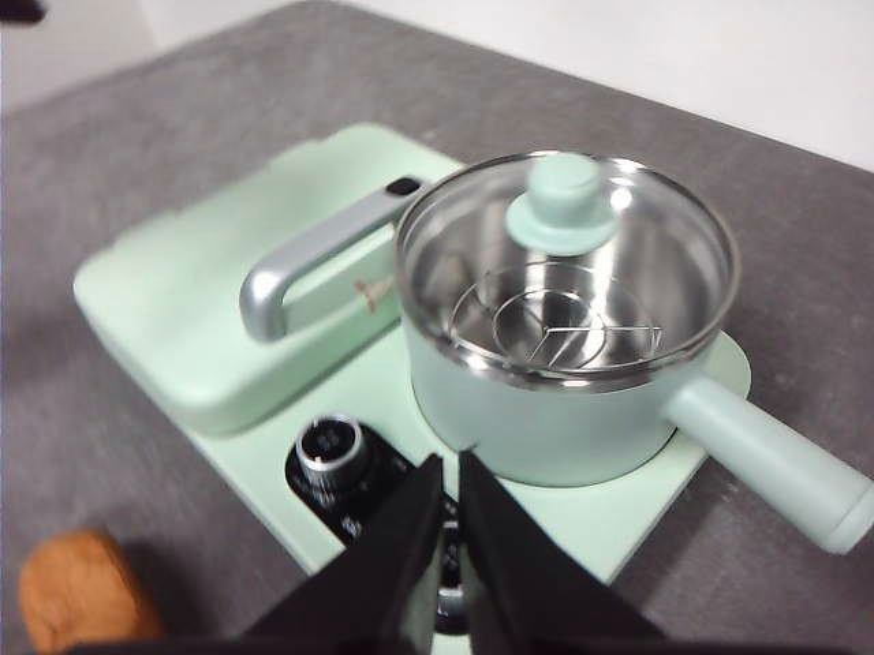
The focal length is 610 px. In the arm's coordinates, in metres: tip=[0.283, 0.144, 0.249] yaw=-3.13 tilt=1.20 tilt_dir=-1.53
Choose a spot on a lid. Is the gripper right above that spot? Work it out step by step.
Lid: pixel (508, 299)
Where the gripper would land: below the image
Error right in the image ≈ 0.025 m
Error up in the image ≈ 0.198 m
Image right, in the arm's axes = (cos(yaw), sin(yaw)) = (cos(-3.13), sin(-3.13)) = (-1.000, -0.012)
Image up, in the arm's axes = (-sin(yaw), cos(yaw)) = (0.012, -1.000)
Move = error right × image right + error up × image up = 0.025 × (-1.000, -0.012) + 0.198 × (0.012, -1.000) = (-0.023, -0.198) m
Target = tip + move = (0.283, 0.144) + (-0.023, -0.198) = (0.260, -0.054) m
Distance to move = √((-0.023)² + (-0.198)²) = 0.199 m
Lined up (within 0.02 m)? 0.199 ≥ 0.02, so no
